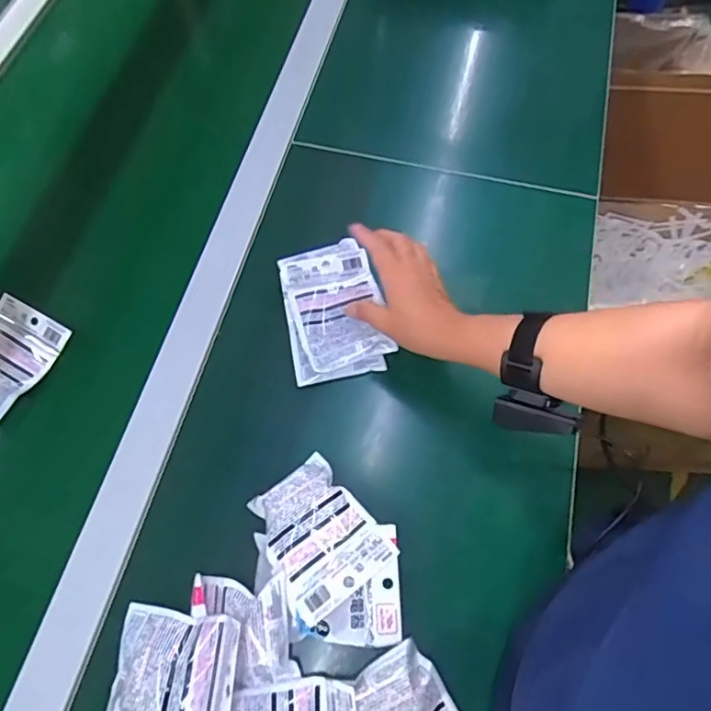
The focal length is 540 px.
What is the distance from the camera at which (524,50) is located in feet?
3.045

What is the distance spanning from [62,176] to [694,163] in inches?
63.31

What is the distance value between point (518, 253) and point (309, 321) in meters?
0.344

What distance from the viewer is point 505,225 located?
74.1 cm

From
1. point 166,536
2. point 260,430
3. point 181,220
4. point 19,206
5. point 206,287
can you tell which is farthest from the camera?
point 181,220

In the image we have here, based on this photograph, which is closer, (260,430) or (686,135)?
(260,430)

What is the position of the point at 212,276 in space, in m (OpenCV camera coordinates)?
(-0.230, -0.128, 0.871)

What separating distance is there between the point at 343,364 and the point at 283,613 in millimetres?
242

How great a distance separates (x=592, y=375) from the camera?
15.81 inches

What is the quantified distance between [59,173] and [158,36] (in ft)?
1.378

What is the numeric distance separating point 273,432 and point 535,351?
1.186ft

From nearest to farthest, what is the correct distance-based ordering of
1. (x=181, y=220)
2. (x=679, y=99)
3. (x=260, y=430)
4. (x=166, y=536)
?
1. (x=166, y=536)
2. (x=260, y=430)
3. (x=679, y=99)
4. (x=181, y=220)

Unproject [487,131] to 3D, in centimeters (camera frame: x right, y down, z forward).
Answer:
(24.7, -42.0, 101.5)

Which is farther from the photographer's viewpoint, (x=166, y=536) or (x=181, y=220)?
(x=181, y=220)

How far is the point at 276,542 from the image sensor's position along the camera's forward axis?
48.4 centimetres

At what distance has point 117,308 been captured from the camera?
1.582m

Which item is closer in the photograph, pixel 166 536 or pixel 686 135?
pixel 166 536

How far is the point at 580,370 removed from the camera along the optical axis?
408mm

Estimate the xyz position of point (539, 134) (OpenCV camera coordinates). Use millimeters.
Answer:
(344, -412, 1009)

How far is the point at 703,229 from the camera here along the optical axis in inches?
44.16

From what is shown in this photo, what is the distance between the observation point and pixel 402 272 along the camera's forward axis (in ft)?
1.699

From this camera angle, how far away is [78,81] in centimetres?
128.2

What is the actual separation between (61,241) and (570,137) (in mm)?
1267
